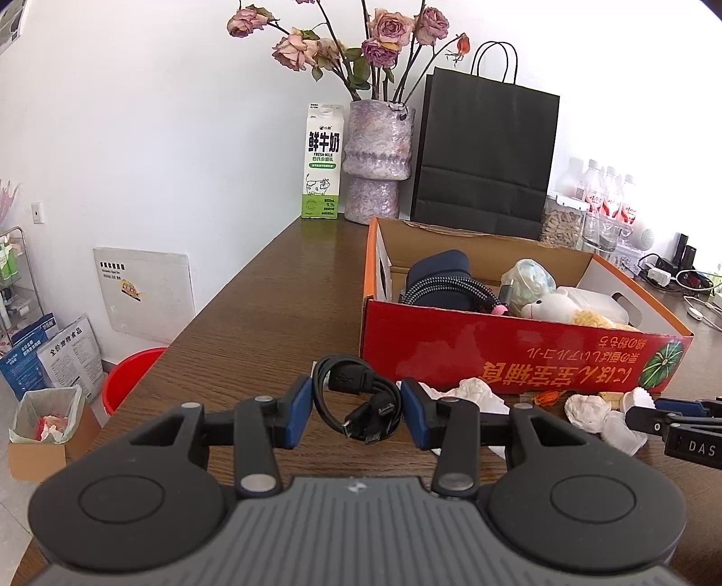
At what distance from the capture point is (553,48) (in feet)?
1.634

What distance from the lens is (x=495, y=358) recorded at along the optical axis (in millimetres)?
219

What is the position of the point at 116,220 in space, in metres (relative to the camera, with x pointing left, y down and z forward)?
(0.741, -0.249, 0.816)

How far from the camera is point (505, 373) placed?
226 mm

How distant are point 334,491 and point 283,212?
30.19 inches

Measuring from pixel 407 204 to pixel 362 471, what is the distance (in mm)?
612

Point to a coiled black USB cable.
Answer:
(357, 399)

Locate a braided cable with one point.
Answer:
(445, 289)

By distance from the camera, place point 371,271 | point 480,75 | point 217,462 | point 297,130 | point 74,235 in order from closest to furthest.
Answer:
point 217,462
point 371,271
point 480,75
point 297,130
point 74,235

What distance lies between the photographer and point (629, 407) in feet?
0.624

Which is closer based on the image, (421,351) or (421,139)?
(421,351)

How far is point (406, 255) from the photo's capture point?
42.8cm

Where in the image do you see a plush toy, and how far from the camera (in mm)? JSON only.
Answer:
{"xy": [548, 307], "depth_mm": 289}

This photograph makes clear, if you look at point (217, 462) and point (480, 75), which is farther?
point (480, 75)

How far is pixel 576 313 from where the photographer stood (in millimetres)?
255

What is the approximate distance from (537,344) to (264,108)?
2.378 feet

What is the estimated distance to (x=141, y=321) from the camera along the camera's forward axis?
0.974m

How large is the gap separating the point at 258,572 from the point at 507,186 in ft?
2.177

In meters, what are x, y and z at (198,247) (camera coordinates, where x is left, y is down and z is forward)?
(0.431, -0.146, 0.829)

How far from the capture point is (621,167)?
0.591 meters
